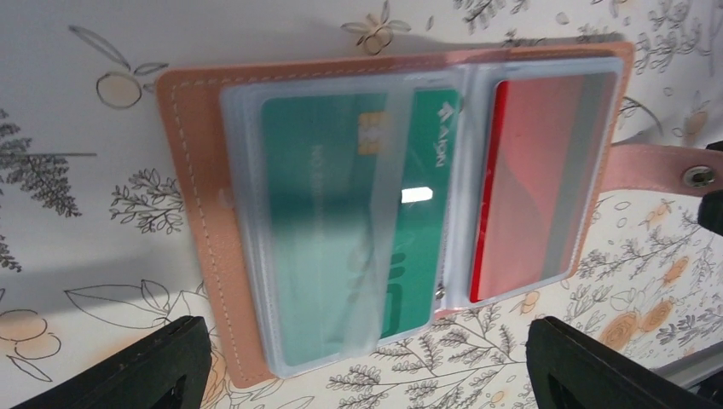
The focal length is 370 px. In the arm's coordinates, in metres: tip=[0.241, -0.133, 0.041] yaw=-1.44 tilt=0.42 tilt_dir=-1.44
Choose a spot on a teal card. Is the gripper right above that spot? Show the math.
Teal card: at (341, 212)
Spot straight below the gripper: (341, 289)
Offset right in the picture ≈ 0.002 m
Offset up in the picture ≈ 0.027 m
Picture right, in the arm's axes = (cos(yaw), sin(yaw)) = (cos(-1.44), sin(-1.44)) = (0.130, -0.991)
Picture up, in the arm's axes = (-sin(yaw), cos(yaw)) = (0.991, 0.130)
Move = offset right × picture right + offset up × picture up = 0.002 × (0.130, -0.991) + 0.027 × (0.991, 0.130) = (0.027, 0.002) m
Target = tip + move = (0.241, -0.133) + (0.027, 0.002) = (0.268, -0.131) m
Distance to move = √(0.027² + 0.002²) = 0.027 m
Lined up (within 0.02 m)? 0.027 ≥ 0.02, so no
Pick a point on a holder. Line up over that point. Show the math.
Holder: at (192, 212)
Spot straight below the gripper: (341, 289)
Offset right in the picture ≈ -0.036 m
Offset up in the picture ≈ 0.031 m
Picture right, in the arm's axes = (cos(yaw), sin(yaw)) = (cos(-1.44), sin(-1.44)) = (0.130, -0.991)
Picture up, in the arm's axes = (-sin(yaw), cos(yaw)) = (0.991, 0.130)
Move = offset right × picture right + offset up × picture up = -0.036 × (0.130, -0.991) + 0.031 × (0.991, 0.130) = (0.026, 0.040) m
Target = tip + move = (0.241, -0.133) + (0.026, 0.040) = (0.267, -0.093) m
Distance to move = √(0.026² + 0.040²) = 0.048 m
Lined up already (within 0.02 m)? 0.048 ≥ 0.02, so no
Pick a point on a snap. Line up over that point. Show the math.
Snap: at (699, 175)
Spot straight below the gripper: (341, 289)
Offset right in the picture ≈ 0.156 m
Offset up in the picture ≈ 0.015 m
Picture right, in the arm's axes = (cos(yaw), sin(yaw)) = (cos(-1.44), sin(-1.44)) = (0.130, -0.991)
Picture up, in the arm's axes = (-sin(yaw), cos(yaw)) = (0.991, 0.130)
Move = offset right × picture right + offset up × picture up = 0.156 × (0.130, -0.991) + 0.015 × (0.991, 0.130) = (0.035, -0.153) m
Target = tip + move = (0.241, -0.133) + (0.035, -0.153) = (0.276, -0.286) m
Distance to move = √(0.035² + (-0.153)²) = 0.157 m
Lined up already (within 0.02 m)? 0.157 ≥ 0.02, so no
